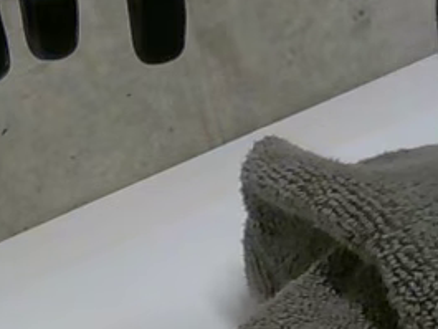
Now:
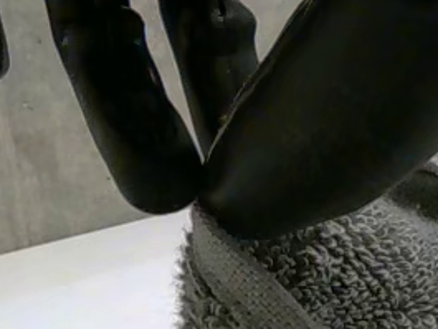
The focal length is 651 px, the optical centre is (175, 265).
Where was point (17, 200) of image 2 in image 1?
[206, 99]
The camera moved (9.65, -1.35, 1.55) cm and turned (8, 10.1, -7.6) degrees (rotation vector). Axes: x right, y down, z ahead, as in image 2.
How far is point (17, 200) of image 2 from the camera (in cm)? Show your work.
In image 1: (206, 99)
Lens distortion: small
Corrected for the turn = (206, 99) rotated by (-8, -10.1, 7.6) degrees = (107, 190)
Disparity in x = 107 - 17 = 90 px
Pixels from centre = 107 - 175 = -68 px
Depth = (focal length * move right - pixels from centre * move ahead) / disparity = (651 * 9.65 - (-68) * 1.55) / 90 = (6282.15 - (-105.4)) / 90 = 6387.55 / 90 = 71.0 cm
